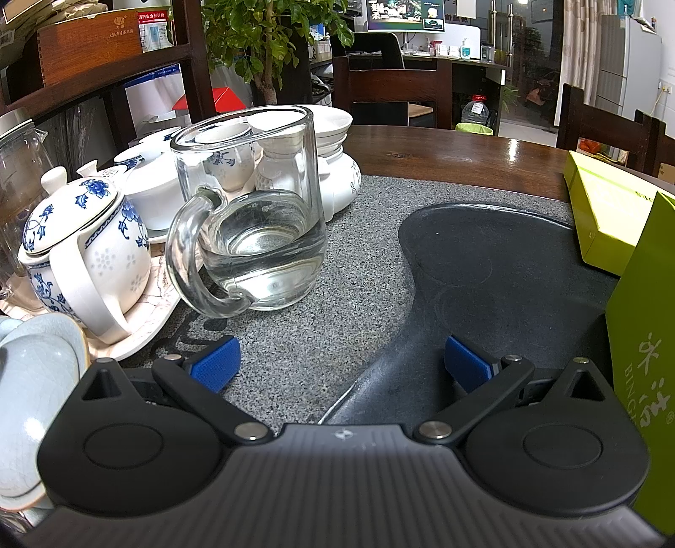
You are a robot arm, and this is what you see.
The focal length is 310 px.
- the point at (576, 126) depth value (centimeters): 68
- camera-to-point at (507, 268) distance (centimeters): 19
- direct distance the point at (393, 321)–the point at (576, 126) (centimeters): 95
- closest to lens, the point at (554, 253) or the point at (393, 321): point at (393, 321)
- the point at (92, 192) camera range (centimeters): 13
